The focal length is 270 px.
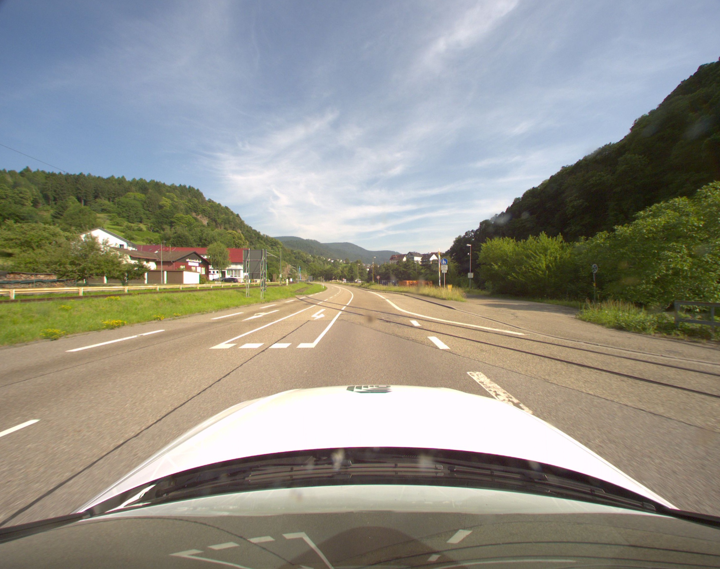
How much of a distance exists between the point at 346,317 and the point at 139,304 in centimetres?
1060

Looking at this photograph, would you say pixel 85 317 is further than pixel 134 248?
No

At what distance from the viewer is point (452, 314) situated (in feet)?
41.0

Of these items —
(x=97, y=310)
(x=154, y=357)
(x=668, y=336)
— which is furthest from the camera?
(x=97, y=310)

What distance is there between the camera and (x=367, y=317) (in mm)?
11624

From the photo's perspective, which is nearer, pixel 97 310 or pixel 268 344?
pixel 268 344

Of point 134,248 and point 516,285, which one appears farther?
point 134,248

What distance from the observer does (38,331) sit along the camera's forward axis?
7.91 meters

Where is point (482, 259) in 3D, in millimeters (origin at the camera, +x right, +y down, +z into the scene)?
(13256, -2636, 30496)

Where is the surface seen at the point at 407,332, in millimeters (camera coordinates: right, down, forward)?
(1238, 1444, 7905)

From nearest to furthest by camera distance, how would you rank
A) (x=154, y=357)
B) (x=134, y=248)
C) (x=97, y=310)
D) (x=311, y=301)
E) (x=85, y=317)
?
1. (x=154, y=357)
2. (x=85, y=317)
3. (x=97, y=310)
4. (x=311, y=301)
5. (x=134, y=248)

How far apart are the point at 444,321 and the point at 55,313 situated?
14.0 m

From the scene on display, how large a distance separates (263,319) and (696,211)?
2085cm

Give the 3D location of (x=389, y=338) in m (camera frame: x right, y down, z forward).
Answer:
(0.64, 1.44, 7.02)

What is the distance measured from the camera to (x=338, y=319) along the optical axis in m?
11.1

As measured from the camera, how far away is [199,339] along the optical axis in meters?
7.24

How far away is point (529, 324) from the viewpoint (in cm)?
933

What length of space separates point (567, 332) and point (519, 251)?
1038 inches

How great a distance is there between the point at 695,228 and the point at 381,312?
1470 centimetres

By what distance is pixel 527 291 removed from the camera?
1138 inches

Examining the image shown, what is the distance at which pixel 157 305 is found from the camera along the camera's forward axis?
13931mm

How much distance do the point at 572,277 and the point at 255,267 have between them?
28.8 metres

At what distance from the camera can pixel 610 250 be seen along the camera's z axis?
635 inches
